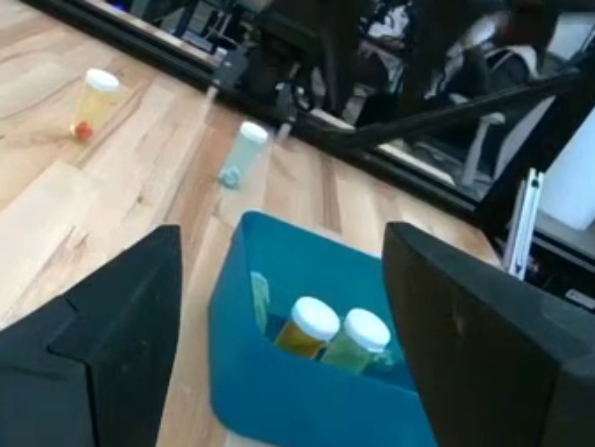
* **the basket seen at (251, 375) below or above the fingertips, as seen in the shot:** below
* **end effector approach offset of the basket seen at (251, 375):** 145 mm
